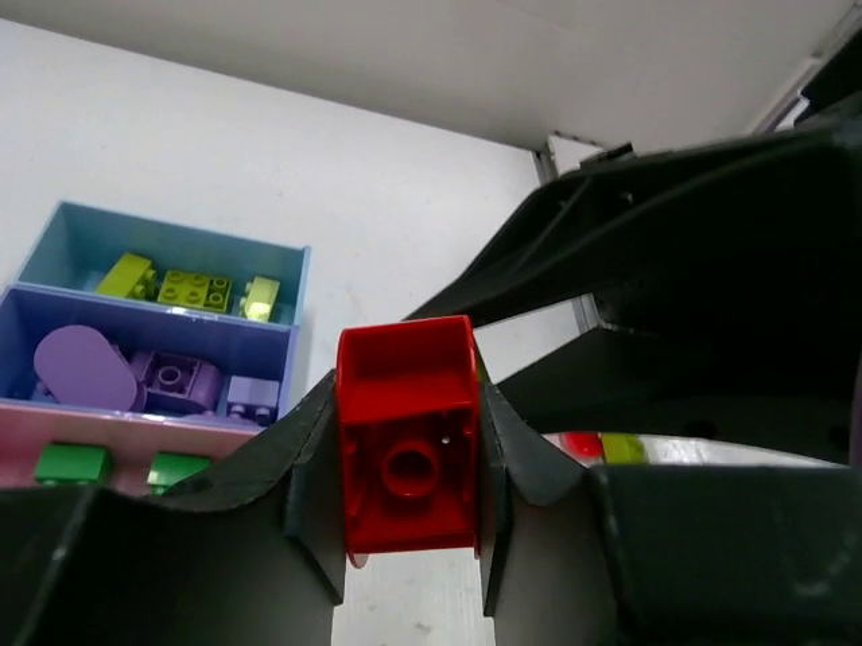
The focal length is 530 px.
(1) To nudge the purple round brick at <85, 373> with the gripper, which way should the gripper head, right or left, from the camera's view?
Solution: left
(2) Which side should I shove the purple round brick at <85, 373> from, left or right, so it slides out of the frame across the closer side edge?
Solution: right
